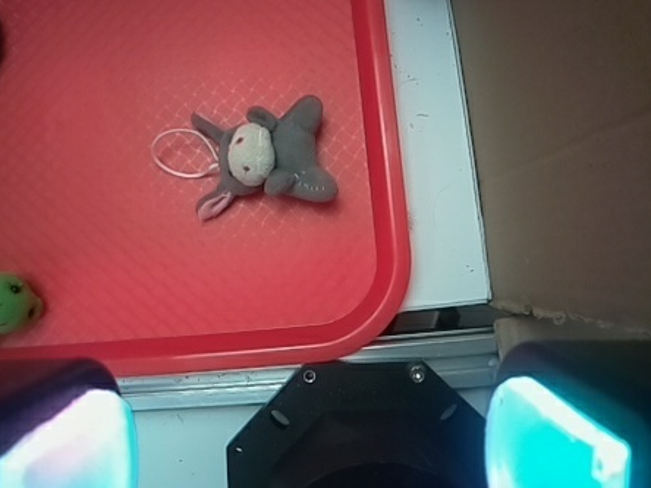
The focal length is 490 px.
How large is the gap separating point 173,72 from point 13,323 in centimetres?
17.4

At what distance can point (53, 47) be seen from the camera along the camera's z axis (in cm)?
28.4

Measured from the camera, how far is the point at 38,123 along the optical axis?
282mm

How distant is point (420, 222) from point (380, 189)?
0.100 feet

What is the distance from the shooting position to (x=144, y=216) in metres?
0.284

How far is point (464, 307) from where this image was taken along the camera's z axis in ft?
0.947

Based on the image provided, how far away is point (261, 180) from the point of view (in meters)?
0.269

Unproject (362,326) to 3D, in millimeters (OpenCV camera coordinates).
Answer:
(21, 46, 276)

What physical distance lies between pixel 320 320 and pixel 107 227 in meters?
0.139

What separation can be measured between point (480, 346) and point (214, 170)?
7.37 inches

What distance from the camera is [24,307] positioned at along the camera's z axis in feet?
0.864

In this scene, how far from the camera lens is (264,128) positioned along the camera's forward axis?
267 mm

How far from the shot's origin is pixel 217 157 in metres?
0.280

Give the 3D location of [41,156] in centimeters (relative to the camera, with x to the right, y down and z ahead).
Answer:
(-17.5, -5.3, 28.2)

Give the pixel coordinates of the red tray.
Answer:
(381,150)
